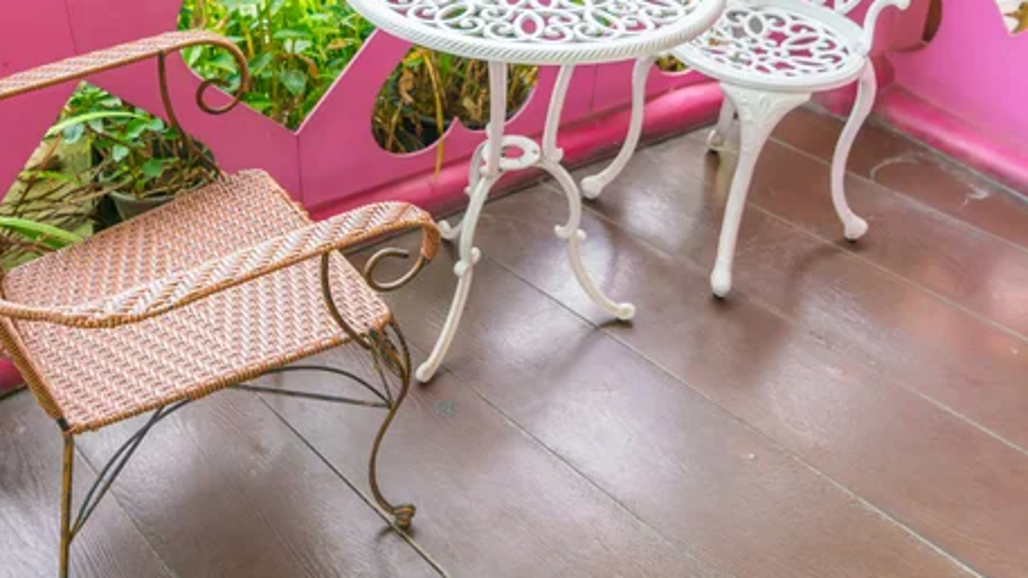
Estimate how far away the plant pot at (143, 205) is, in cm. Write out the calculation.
Edges: (108, 195), (172, 199)
True size ~ 12.5 cm
Size in pixels = sqrt((172 - 108)**2 + (199 - 195)**2) = 64 px
Focal length ~ 940 px
Depth = focal length * true size / size in pixels = 940 * 12.5 / 64 = 183.6 cm
